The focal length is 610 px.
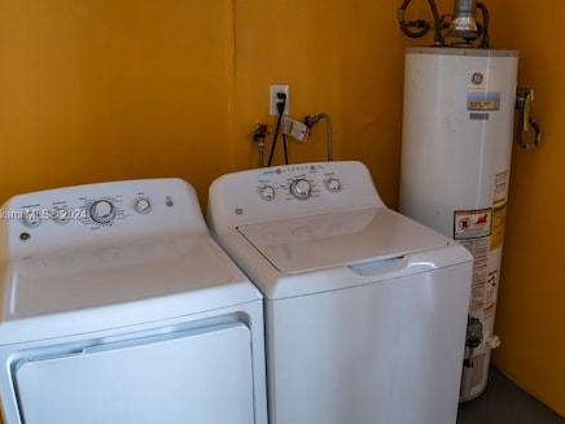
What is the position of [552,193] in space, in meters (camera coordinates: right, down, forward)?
(0.93, -0.06, 2.02)

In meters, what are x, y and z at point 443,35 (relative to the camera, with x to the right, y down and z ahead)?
(0.55, -0.60, 2.04)

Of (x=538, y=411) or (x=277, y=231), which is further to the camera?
(x=538, y=411)

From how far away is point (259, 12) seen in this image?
197 cm

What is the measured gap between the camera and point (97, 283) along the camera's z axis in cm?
143

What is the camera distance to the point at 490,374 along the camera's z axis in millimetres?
2370

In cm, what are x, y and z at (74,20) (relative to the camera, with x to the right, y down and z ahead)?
(-59, -55, 180)

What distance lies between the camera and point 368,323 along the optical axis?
150 centimetres

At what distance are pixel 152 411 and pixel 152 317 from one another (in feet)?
0.72

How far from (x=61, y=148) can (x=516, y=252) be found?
1615 mm

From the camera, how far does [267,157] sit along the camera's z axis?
2105 mm

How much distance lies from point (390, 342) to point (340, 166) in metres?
0.64

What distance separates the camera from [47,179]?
6.17ft

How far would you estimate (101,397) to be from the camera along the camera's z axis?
1320mm

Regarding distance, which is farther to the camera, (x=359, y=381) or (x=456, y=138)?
(x=456, y=138)

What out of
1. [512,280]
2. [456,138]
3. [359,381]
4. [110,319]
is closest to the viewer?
[110,319]

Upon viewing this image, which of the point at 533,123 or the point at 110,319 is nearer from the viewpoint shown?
the point at 110,319

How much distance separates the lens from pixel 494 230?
2010mm

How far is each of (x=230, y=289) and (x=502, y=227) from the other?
3.64ft

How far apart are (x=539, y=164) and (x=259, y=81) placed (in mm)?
1007

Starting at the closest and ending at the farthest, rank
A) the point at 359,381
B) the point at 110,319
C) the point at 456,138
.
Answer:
the point at 110,319 → the point at 359,381 → the point at 456,138

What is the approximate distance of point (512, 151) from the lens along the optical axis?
2145 millimetres

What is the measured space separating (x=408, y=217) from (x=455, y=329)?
0.51 meters
